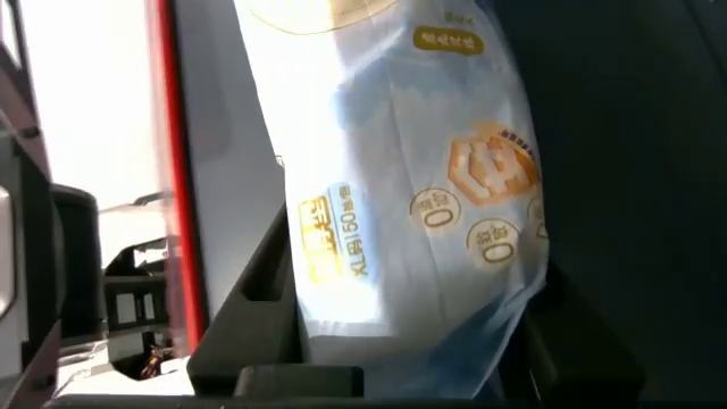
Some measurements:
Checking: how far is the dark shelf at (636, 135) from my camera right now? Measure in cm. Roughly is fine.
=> 19 centimeters.
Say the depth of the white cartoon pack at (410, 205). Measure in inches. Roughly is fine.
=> 3 inches.
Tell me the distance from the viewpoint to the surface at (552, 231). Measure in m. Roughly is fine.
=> 0.19 meters.
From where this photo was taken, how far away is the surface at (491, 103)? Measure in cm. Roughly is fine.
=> 8 centimeters.
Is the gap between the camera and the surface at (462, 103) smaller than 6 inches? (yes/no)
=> Yes.
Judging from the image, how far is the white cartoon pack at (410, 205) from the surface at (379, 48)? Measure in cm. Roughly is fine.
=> 4 centimeters.
